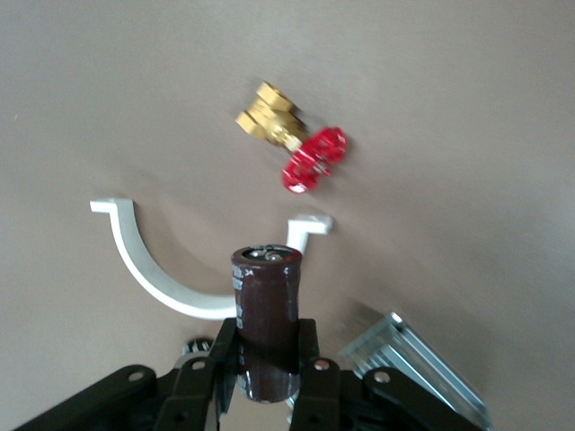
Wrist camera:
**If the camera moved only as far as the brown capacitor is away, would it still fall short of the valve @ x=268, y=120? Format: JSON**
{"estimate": "yes"}

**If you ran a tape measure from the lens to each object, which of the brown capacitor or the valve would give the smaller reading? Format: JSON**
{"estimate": "the brown capacitor"}

